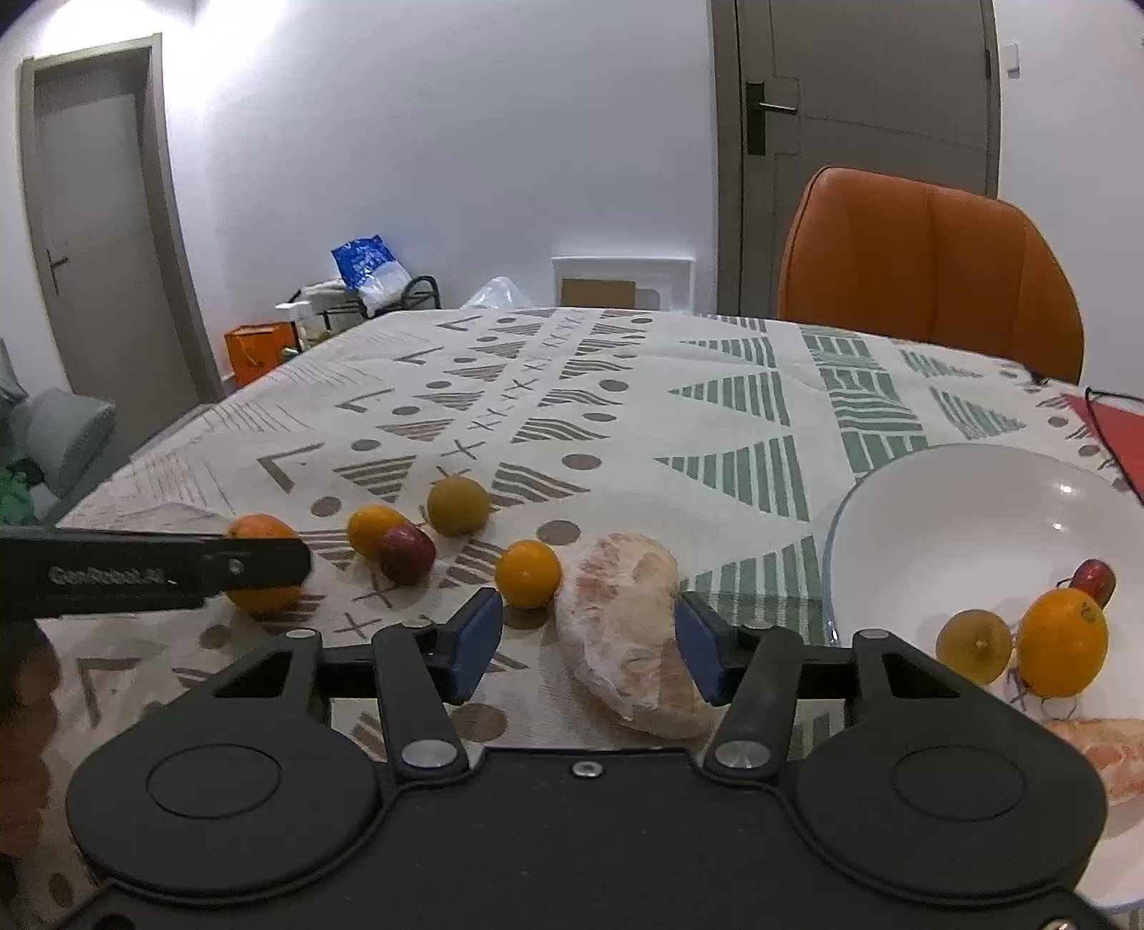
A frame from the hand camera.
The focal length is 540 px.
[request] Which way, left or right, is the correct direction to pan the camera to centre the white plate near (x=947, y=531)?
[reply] right
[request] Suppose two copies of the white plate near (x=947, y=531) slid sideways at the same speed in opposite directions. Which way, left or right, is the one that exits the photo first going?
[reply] right
